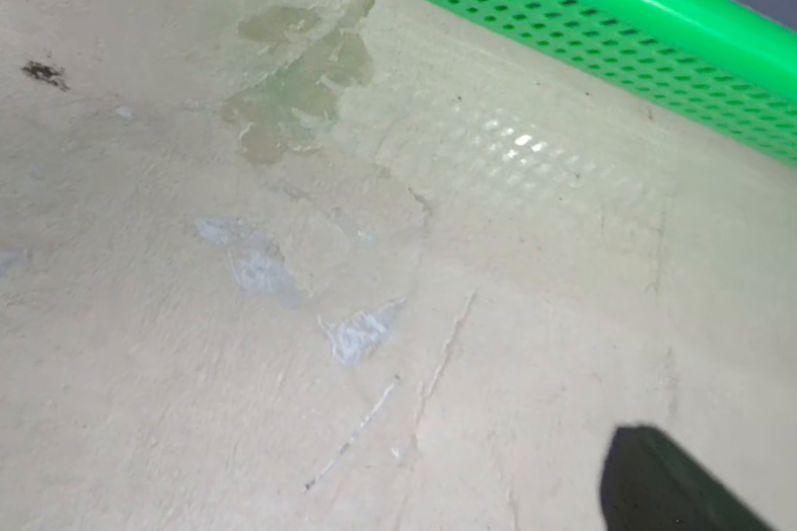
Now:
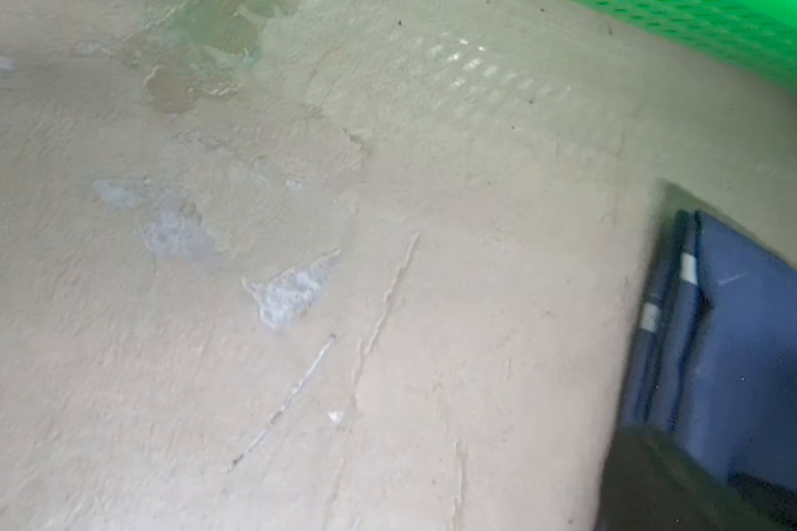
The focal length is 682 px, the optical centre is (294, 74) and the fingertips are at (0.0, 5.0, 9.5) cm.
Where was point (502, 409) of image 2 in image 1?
[551, 463]
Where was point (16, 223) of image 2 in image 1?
[129, 250]
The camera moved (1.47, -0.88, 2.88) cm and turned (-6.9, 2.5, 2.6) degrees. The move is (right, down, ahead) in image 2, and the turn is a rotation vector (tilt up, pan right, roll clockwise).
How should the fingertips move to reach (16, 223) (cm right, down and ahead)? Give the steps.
Same point in image 1: (129, 250)
Lens distortion: small
Corrected for the turn = (129, 250) rotated by (6.9, -2.5, -2.6) degrees = (108, 174)
Parallax in x = 108 - 16 = 92 px
Pixels from centre = 108 - 294 = -186 px
Depth = (focal length * move right - pixels from centre * move ahead) / parallax = (682 * 1.47 - (-186) * 2.88) / 92 = (1002.54 - (-535.68)) / 92 = 1538.22 / 92 = 16.7 cm
Right of the camera ≈ -6.8 cm
Down from the camera ≈ 3.4 cm
From the fingertips = (right, down, depth) - fingertips = (-6.8, 3.4, 16.7) - (0.0, 5.0, 9.5) = (-6.8, -1.6, 7.2) cm
Is that point where the fingertips would close? no
